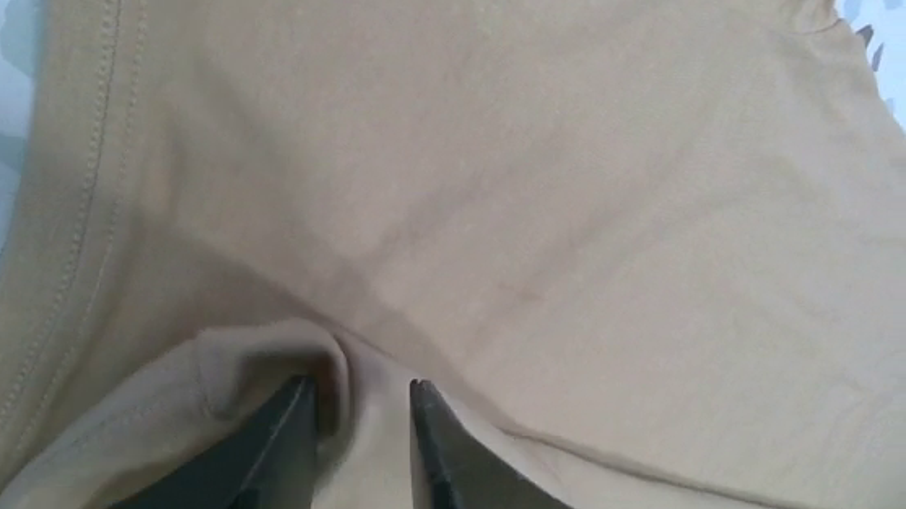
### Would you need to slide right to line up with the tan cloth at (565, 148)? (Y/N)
Y

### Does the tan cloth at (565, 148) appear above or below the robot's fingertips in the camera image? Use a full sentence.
In the camera image, the tan cloth at (565, 148) is above the robot's fingertips.

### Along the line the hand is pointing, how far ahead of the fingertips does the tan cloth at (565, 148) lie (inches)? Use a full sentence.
For the fingertips to be even with the tan cloth at (565, 148), the arm must advance 4.4 in.

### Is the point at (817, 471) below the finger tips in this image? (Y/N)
Y.

